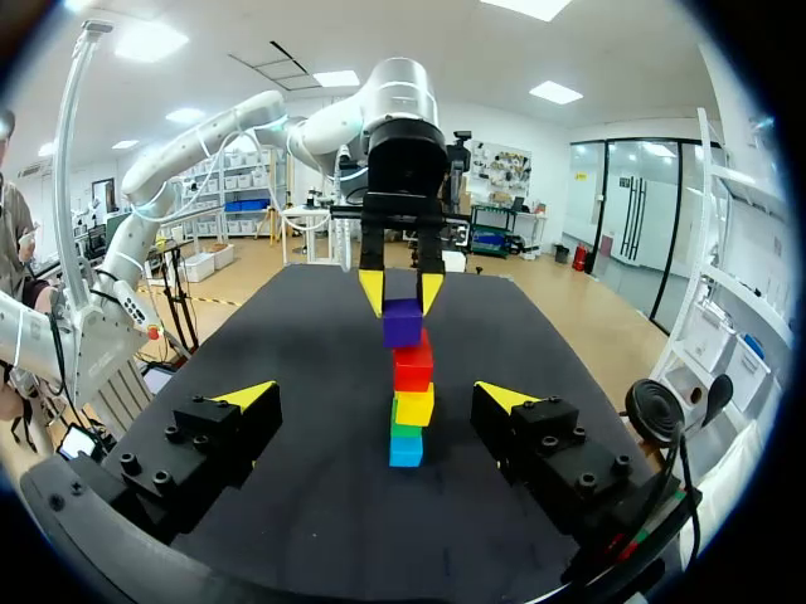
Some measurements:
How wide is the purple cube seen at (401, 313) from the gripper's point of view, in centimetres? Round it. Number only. 3
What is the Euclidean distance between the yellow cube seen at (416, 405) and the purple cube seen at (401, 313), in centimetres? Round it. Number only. 8
